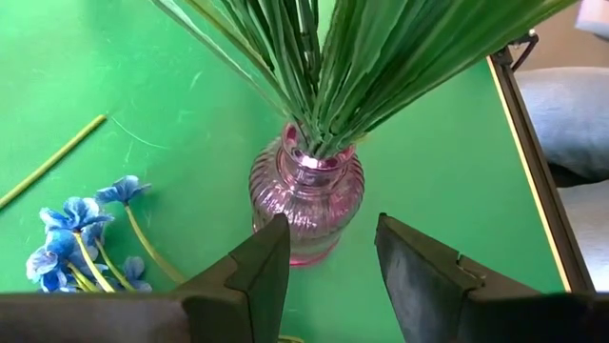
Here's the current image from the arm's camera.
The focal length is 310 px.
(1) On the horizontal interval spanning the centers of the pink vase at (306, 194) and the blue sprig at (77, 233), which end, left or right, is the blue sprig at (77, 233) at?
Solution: left
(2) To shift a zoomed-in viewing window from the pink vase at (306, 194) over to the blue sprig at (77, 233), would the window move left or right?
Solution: left
